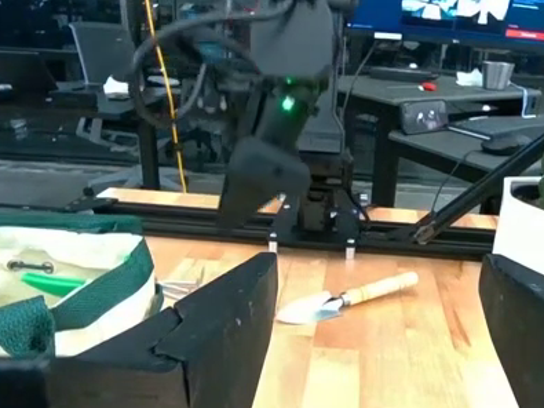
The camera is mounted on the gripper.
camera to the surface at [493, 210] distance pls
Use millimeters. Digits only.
783
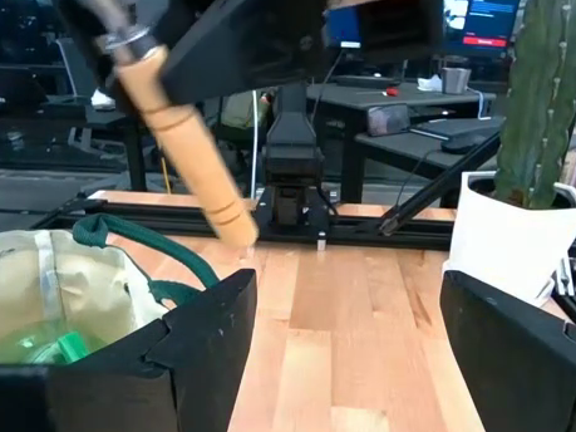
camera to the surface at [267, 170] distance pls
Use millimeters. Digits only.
590
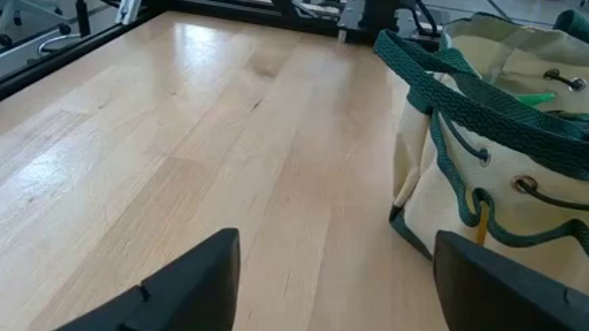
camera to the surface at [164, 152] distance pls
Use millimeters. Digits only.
364
